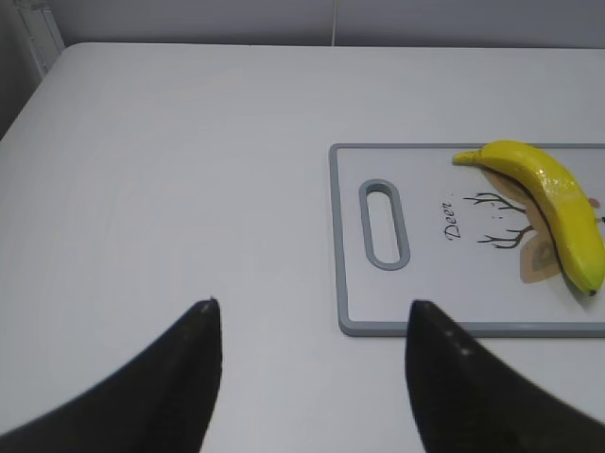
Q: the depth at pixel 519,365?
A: ~0.355 metres
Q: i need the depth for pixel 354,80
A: ~0.606 metres
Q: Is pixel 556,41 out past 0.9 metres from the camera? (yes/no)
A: No
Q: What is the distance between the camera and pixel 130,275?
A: ~0.410 metres
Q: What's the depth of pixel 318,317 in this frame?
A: ~0.380 metres
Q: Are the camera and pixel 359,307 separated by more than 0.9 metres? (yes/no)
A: No
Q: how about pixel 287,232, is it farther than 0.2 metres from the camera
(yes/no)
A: Yes
